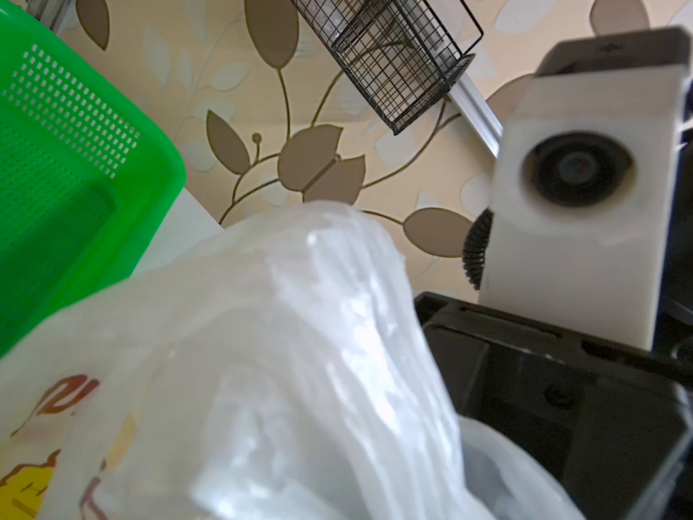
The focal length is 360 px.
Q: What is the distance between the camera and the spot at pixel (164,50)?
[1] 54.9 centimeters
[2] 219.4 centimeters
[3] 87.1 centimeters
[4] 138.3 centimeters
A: 1
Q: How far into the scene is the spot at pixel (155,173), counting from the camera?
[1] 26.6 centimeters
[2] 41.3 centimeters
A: 2
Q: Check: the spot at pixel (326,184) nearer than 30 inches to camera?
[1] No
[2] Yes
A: 2
